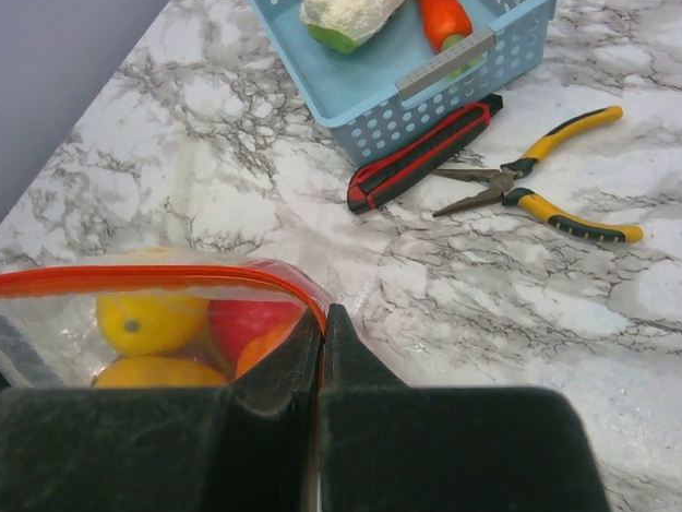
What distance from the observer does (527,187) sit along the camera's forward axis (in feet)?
1.131

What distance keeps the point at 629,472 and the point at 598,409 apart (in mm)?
37

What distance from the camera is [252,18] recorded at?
553 millimetres

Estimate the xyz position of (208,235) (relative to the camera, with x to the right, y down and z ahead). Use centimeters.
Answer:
(-13.6, -2.1, 44.3)

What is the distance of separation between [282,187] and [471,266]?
0.204 m

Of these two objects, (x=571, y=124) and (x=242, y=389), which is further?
(x=571, y=124)

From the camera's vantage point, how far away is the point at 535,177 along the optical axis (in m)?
0.346

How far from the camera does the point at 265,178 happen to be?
0.445 metres

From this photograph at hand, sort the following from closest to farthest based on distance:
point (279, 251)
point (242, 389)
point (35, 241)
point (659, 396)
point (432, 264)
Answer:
point (242, 389), point (659, 396), point (432, 264), point (279, 251), point (35, 241)

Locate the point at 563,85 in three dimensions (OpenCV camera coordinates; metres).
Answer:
(0.193, -0.147, 0.366)

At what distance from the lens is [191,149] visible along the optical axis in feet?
1.644

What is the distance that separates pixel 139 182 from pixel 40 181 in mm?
186

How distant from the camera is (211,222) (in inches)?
17.66

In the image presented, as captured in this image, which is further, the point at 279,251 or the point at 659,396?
the point at 279,251

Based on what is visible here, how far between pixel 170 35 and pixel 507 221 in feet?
1.768

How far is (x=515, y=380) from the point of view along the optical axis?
0.297 m

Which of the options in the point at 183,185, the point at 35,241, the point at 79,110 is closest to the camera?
the point at 183,185

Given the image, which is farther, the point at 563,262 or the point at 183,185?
the point at 183,185

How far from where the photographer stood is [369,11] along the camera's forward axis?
398 mm

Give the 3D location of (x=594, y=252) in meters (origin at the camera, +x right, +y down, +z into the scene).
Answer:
(0.185, -0.002, 0.309)

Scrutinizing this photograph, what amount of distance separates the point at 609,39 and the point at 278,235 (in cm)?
34.1

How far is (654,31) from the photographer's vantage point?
35.6 cm

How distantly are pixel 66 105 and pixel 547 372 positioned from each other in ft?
2.353
